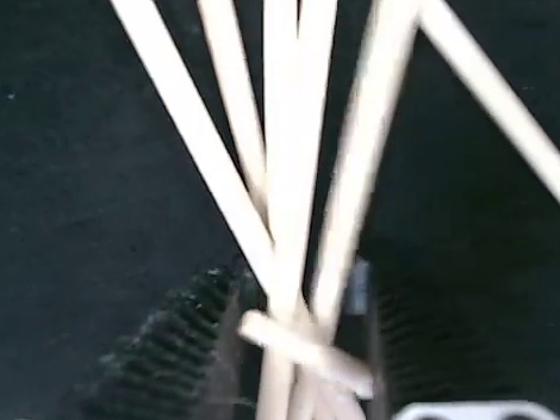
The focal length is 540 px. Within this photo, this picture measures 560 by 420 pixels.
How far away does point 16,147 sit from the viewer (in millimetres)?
108

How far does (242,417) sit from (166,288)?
0.141ft

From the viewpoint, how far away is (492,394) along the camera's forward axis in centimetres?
8.5

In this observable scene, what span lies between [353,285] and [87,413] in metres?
0.059

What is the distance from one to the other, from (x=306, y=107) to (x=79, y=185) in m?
0.048

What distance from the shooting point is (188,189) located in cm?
11.3

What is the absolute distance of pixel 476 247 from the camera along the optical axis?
12.4 cm

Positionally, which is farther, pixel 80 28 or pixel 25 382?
pixel 25 382

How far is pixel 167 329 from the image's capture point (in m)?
0.102

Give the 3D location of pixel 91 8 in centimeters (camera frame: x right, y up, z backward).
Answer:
(-3.4, 3.6, -9.8)

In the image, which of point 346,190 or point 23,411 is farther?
point 23,411

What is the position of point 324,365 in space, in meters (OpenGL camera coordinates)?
(0.010, -0.034, -0.120)

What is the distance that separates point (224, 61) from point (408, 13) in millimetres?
35

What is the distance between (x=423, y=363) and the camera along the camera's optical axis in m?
0.092

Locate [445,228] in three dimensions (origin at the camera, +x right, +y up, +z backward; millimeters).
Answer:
(38, -4, -122)

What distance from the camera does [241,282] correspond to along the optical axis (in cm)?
11.4

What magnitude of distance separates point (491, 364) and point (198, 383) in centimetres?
4.9

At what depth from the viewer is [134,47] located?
101 millimetres

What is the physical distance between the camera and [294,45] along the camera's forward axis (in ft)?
0.327

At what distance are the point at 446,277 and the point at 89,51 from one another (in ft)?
0.298

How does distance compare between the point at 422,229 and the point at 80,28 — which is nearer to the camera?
the point at 80,28
